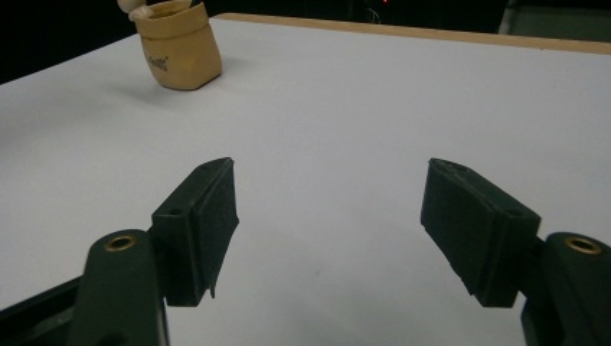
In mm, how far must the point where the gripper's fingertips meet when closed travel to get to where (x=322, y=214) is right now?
76

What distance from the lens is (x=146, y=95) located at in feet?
1.147

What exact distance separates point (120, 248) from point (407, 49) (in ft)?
1.191

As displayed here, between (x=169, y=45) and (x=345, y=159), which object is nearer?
(x=345, y=159)

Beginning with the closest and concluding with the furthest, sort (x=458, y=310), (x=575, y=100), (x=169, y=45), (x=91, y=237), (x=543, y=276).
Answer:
(x=543, y=276) → (x=458, y=310) → (x=91, y=237) → (x=575, y=100) → (x=169, y=45)

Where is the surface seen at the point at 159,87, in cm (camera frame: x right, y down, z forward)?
(-17.0, -10.0, 36.4)

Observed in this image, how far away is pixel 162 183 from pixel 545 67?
34.5cm

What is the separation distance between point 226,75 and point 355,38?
0.571ft

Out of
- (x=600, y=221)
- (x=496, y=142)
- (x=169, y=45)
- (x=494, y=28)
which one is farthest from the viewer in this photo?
(x=494, y=28)

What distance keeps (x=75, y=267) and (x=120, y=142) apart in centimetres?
13.5

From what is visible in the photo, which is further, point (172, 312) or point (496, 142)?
point (496, 142)

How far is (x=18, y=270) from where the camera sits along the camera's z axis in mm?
183

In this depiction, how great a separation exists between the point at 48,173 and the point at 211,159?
140 mm

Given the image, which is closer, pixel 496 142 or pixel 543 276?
pixel 543 276

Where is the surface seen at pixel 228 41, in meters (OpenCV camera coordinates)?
(-0.113, -0.194, 0.461)

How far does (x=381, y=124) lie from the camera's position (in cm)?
24.9

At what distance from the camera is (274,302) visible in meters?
0.149

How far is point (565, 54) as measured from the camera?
0.298m

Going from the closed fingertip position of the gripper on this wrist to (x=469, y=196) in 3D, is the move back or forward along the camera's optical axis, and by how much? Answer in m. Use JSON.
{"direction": "back", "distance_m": 0.036}

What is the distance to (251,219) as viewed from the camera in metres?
0.190

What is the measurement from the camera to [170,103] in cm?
32.7

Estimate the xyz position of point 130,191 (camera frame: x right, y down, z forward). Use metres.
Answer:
(-0.126, 0.013, 0.226)

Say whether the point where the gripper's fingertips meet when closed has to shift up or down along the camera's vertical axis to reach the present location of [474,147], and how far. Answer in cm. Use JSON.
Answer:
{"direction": "up", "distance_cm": 2.4}

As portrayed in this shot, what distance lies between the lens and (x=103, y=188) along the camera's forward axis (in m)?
0.232

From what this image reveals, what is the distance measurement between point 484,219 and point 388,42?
35.8cm

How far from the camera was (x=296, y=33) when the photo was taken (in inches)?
17.62

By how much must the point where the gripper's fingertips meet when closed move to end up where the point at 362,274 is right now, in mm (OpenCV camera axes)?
(19, 43, 41)
